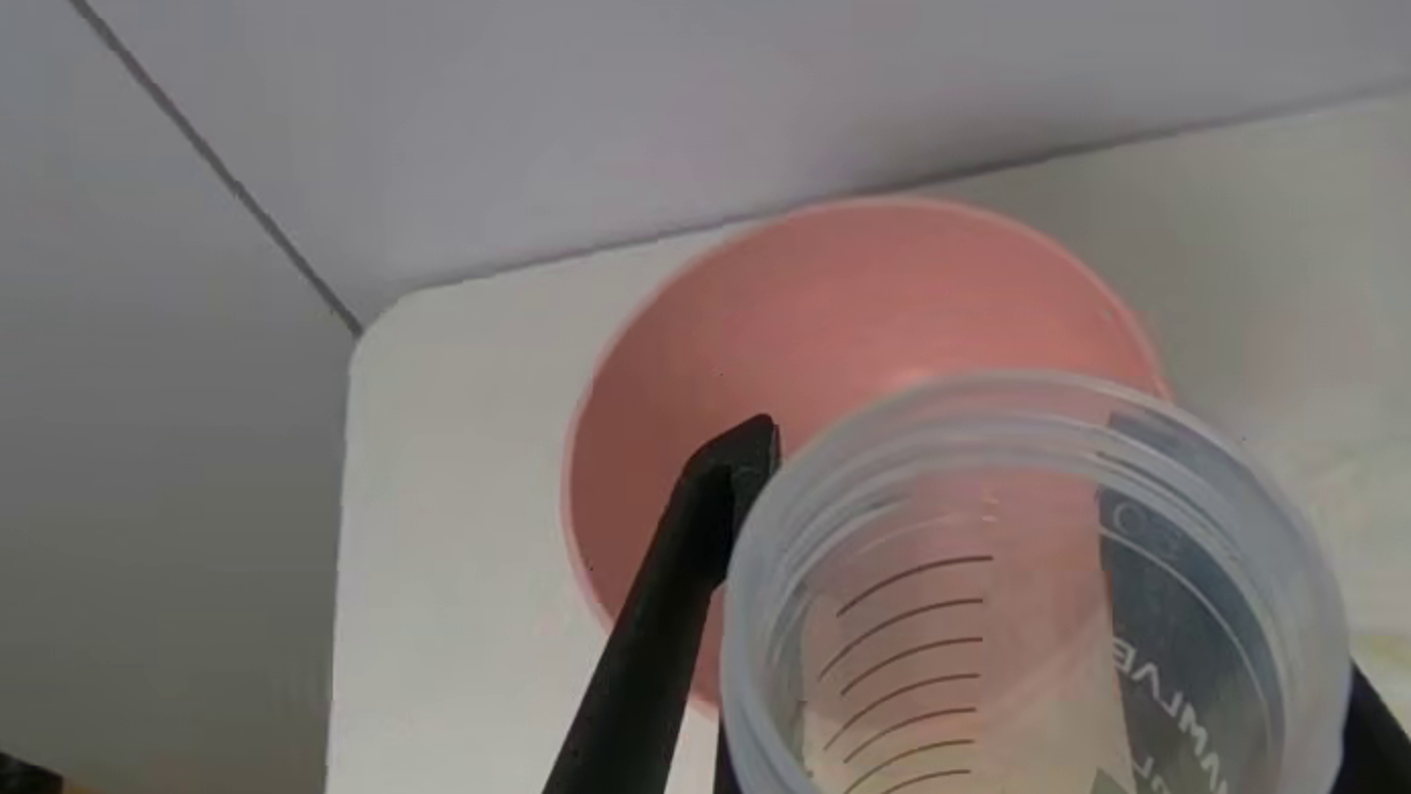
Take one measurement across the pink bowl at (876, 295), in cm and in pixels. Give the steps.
Actual size ≈ 14.0 cm
Edges: (567, 472), (1080, 262)
Size in the image = √((1080 - 567)² + (472 - 262)²) = 554 px
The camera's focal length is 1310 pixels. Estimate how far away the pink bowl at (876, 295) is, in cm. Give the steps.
Depth = focal length · actual size / size in the image = 1310 · 14.0 / 554 = 33.1 cm
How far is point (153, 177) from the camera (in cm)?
38.9
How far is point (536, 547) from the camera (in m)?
0.411
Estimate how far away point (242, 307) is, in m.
0.451
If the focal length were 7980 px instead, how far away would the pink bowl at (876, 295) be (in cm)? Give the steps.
Depth = focal length · actual size / size in the image = 7980 · 14.0 / 554 = 201.7 cm
